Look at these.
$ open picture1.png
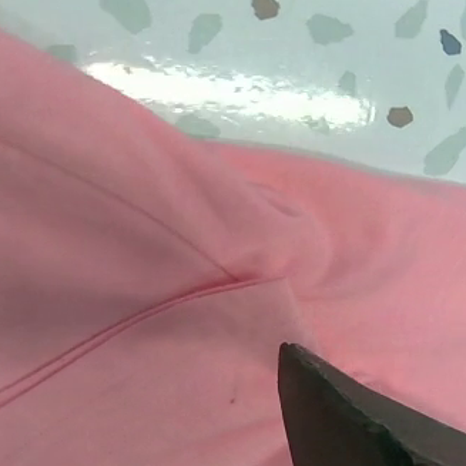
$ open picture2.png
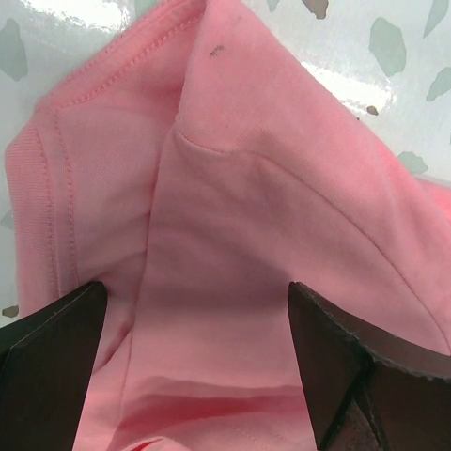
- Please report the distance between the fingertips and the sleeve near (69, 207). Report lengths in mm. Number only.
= 57
